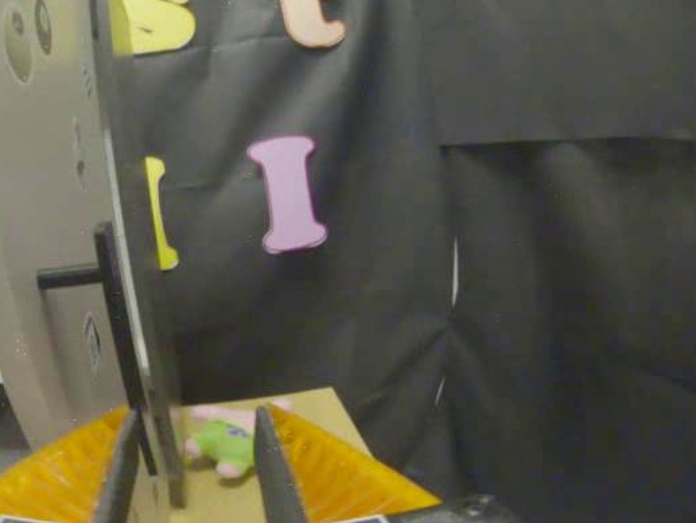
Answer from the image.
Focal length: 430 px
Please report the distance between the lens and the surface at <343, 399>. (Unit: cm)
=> 116.2 centimetres
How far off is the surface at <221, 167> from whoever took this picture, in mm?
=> 928 millimetres
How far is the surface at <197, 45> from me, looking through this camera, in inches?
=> 33.9 inches
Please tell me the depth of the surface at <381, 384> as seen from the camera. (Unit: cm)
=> 116.8 centimetres
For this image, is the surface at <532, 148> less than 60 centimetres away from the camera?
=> Nope
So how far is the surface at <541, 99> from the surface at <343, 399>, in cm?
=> 97.5 centimetres
